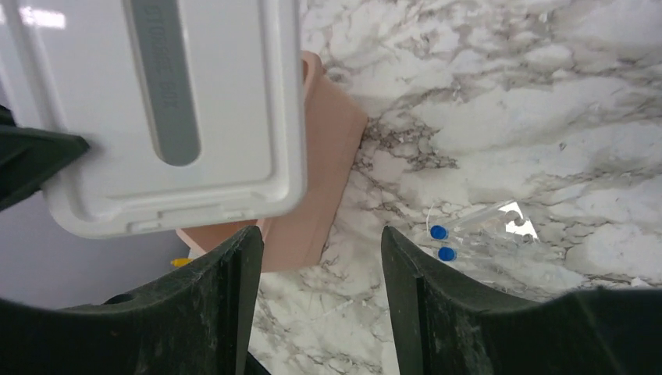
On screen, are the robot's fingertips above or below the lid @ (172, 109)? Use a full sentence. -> The robot's fingertips appear below the lid @ (172, 109) in the image.
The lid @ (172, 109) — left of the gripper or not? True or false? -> true
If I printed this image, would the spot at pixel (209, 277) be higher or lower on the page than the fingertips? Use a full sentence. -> The spot at pixel (209, 277) is lower in the image.
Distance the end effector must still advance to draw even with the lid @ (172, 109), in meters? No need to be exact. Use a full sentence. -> The approach depth from the fingertips to the lid @ (172, 109) is about 0.14m.
